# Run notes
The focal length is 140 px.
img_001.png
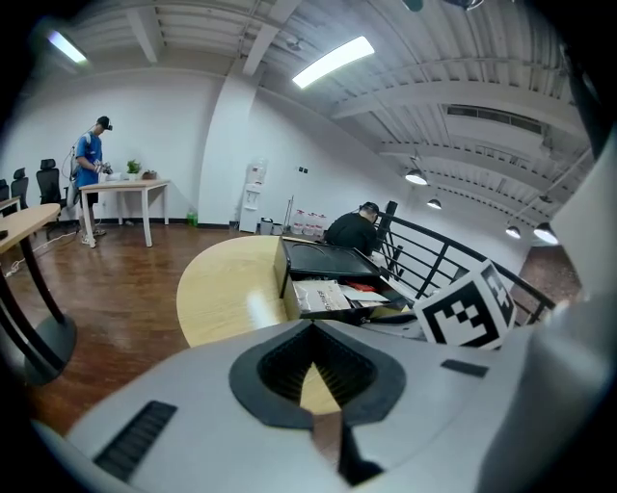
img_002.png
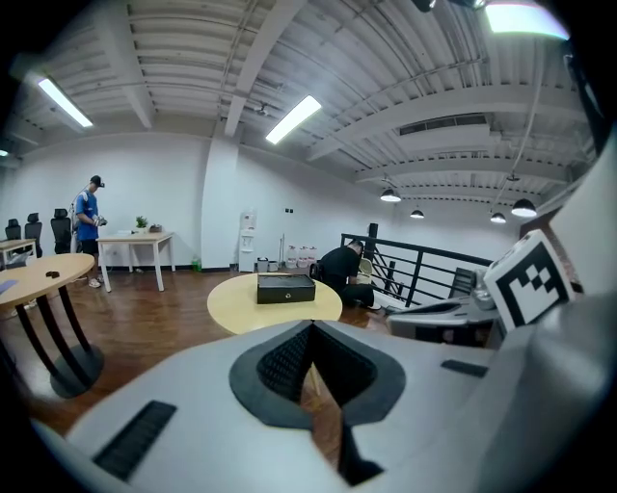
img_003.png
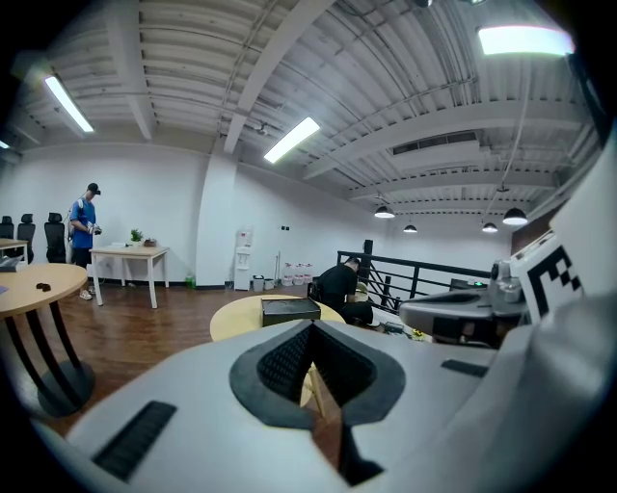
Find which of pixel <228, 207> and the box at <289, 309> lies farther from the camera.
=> pixel <228, 207>
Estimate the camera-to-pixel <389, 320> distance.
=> 1.85 metres
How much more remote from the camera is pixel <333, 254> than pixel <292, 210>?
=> 0.87 metres
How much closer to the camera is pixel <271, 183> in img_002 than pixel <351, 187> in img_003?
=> 1.34 metres
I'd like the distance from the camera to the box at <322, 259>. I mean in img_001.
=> 0.34 metres
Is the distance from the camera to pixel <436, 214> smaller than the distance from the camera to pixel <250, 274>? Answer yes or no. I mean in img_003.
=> no
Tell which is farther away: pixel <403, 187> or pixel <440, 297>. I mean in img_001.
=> pixel <403, 187>
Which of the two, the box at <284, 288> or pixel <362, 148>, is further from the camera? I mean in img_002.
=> pixel <362, 148>
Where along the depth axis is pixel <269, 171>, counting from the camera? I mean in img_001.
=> 2.47 metres
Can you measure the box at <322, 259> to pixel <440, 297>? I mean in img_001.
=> 0.25 metres
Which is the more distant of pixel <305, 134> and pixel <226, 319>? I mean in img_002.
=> pixel <305, 134>
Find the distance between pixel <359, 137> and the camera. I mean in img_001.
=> 2.96 metres
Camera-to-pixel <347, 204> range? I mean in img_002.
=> 4.28 metres
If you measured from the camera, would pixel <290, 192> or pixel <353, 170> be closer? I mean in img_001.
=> pixel <290, 192>
